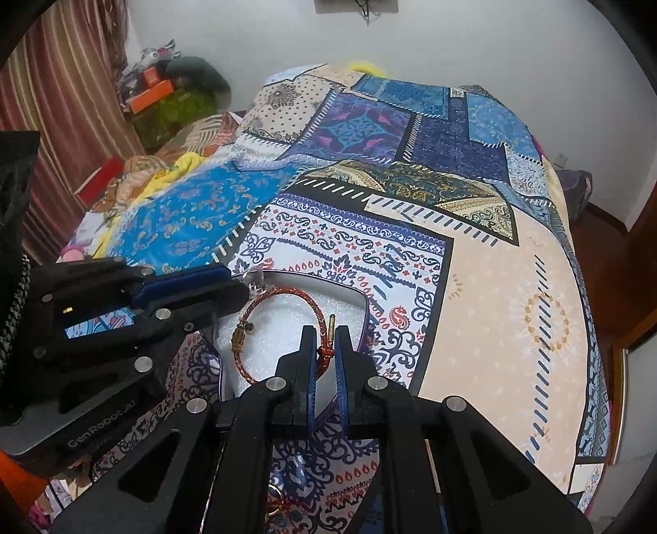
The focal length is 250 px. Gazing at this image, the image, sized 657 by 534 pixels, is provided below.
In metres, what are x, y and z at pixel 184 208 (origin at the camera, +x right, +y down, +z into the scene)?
(-0.163, -0.076, 0.267)

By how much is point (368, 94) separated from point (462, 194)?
0.450m

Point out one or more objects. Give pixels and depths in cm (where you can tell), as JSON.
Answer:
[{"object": "red braided bracelet", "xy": [283, 324]}, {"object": "white foam-lined box", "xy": [349, 294], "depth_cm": 14.8}]

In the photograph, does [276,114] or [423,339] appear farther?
[276,114]

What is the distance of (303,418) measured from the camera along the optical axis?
6.7 centimetres

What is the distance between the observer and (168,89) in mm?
1000

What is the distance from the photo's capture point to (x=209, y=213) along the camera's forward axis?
26.8cm

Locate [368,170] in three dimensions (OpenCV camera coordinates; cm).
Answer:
(5.6, -11.8, 27.7)

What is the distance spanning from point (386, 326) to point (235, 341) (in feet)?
0.322

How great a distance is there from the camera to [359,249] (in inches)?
8.07

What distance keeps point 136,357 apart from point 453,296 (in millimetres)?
196

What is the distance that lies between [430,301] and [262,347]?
0.121m

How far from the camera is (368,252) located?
0.665 ft

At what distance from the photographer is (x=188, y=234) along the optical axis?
0.807ft

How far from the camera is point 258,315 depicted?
15.2cm

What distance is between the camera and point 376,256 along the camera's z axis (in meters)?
0.199

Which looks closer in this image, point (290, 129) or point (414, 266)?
point (414, 266)

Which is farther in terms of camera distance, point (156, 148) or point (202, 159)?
point (156, 148)
